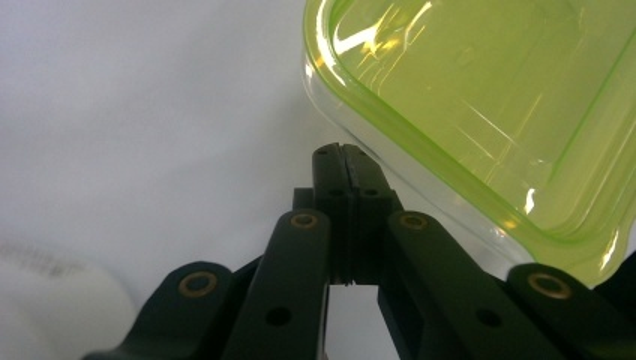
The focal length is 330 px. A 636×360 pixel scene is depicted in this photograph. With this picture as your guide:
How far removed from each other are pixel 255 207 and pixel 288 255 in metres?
0.06

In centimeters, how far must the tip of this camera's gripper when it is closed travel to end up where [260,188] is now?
3.3

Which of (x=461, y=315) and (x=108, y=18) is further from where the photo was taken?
(x=108, y=18)

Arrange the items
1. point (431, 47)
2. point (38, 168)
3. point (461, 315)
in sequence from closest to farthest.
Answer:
1. point (461, 315)
2. point (38, 168)
3. point (431, 47)

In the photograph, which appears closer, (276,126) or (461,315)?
(461,315)

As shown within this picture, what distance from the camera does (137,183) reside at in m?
0.12

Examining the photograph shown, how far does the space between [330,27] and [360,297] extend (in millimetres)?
107

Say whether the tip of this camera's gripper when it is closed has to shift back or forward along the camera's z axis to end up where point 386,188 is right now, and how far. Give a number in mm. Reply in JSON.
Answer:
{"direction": "back", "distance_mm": 22}

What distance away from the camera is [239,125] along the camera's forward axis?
12.5 cm

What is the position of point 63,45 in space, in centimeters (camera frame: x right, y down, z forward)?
(-9.1, -4.8, 11.6)

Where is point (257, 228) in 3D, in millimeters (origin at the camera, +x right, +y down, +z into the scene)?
(-23, 18, 123)

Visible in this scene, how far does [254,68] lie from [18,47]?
0.08 metres

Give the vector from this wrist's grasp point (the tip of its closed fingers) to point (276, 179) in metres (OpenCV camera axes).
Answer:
(-0.021, 0.004, 0.018)

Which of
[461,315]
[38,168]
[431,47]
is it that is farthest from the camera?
[431,47]

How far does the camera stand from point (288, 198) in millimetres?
126

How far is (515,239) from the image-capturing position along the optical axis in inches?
5.90

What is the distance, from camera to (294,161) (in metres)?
0.13

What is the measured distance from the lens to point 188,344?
4.7 cm

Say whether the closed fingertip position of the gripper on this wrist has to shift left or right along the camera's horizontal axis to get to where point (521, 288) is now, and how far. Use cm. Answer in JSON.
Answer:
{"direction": "right", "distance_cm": 3.2}

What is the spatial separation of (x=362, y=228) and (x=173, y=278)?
0.04 meters

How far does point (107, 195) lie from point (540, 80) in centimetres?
19.4

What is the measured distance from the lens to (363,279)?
0.279 feet

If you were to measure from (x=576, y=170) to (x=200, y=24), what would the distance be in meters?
0.18

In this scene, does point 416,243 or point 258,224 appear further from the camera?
point 258,224

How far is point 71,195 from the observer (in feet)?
0.37

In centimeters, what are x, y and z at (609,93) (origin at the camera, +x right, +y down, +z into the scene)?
(14.7, -4.4, 16.2)

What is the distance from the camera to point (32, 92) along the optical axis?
0.369ft
